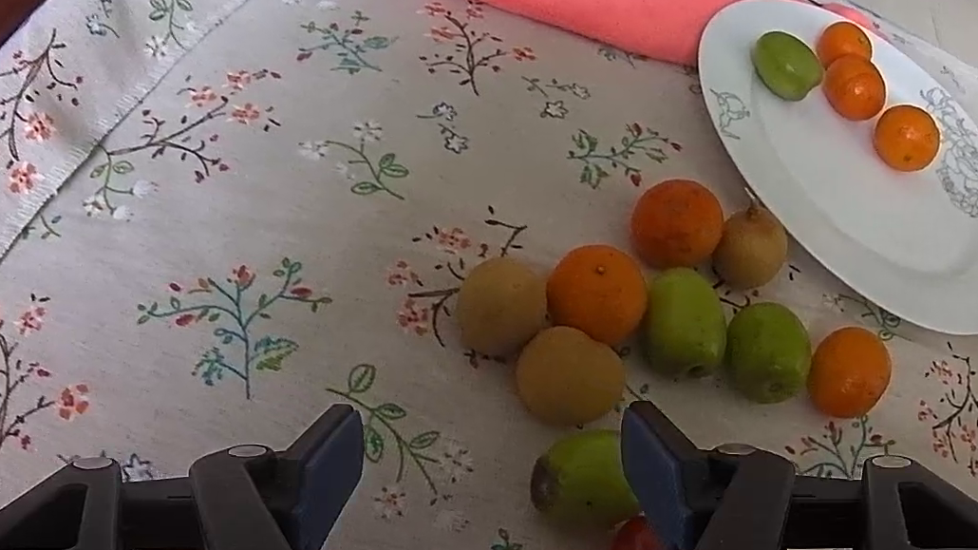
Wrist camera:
Q: What depth would a depth sensor at the camera report for the sideways-lying green fruit at (576, 481)?
a. 451 mm
b. 176 mm
c. 282 mm
A: b
Q: Planning a pinch grasp on the orange at (597, 288): how wide is it?
a. 31 mm
b. 67 mm
A: a
Q: The orange at (597, 288) is how far from the camera?
a. 210 mm
b. 134 mm
c. 85 mm
A: a
